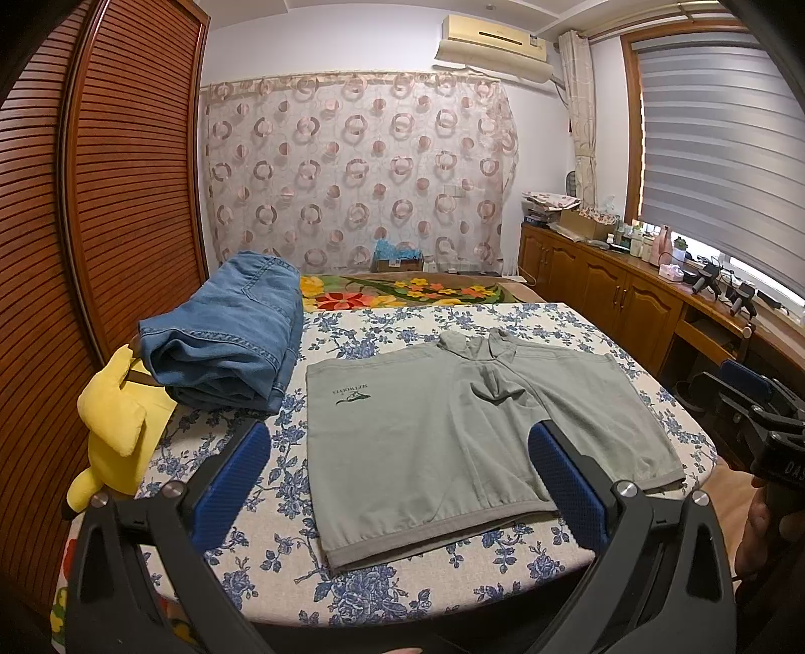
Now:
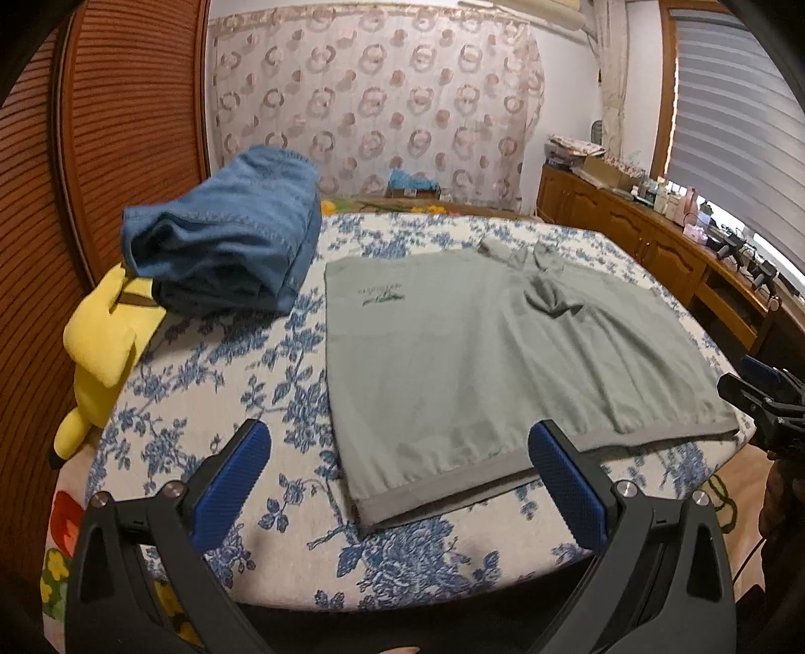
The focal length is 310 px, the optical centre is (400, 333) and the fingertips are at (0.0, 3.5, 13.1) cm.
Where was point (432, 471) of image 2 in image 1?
[380, 533]
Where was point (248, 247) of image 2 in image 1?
[242, 364]
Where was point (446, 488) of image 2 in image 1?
[390, 545]
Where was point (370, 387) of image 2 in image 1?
[339, 473]
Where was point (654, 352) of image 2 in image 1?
[593, 423]
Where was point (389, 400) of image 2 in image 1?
[354, 482]
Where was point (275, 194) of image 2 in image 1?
[262, 308]
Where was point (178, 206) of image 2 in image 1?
[183, 317]
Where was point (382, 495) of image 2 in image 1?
[344, 548]
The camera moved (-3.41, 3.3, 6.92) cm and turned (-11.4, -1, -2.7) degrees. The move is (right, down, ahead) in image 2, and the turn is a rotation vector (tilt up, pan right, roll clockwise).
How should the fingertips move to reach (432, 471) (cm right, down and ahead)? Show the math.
Match in image 1: (380, 533)
Lens distortion: too large to triangulate
Depth: about 15.5 cm
Right of the camera: about 1.7 cm
Down from the camera: about 7.4 cm
From the fingertips = (right, down, depth) - fingertips = (1.7, 7.4, 15.5) - (0.0, 3.5, 13.1) = (1.7, 3.9, 2.4) cm
Between the fingers? no
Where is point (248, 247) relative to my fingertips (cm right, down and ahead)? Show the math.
Match in image 1: (242, 364)
Lens distortion: too large to triangulate
Depth: about 21.0 cm
Right of the camera: about -11.7 cm
Down from the camera: about -6.6 cm
From the fingertips = (right, down, depth) - fingertips = (-11.7, -6.6, 21.0) - (0.0, 3.5, 13.1) = (-11.7, -10.1, 7.9) cm
Between the fingers? no
